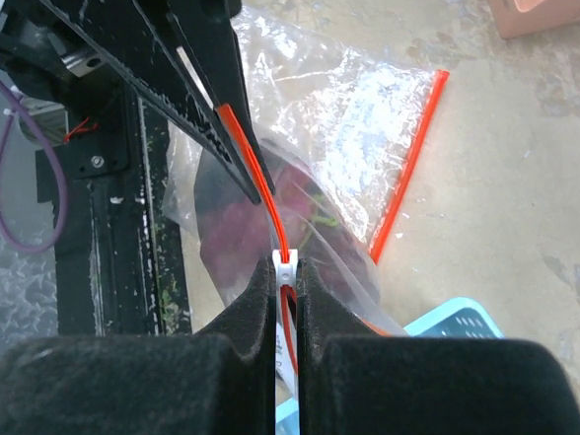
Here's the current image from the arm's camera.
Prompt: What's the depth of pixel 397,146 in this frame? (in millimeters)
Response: Approx. 414 millimetres

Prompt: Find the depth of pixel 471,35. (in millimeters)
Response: Approx. 431 millimetres

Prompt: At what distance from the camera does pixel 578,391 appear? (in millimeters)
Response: Approx. 348 millimetres

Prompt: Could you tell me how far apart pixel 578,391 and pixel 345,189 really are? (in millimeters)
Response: Approx. 286 millimetres

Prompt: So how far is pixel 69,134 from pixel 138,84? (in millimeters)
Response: Approx. 392 millimetres

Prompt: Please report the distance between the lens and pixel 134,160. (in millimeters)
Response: Approx. 447 millimetres

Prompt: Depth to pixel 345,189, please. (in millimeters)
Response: Approx. 410 millimetres

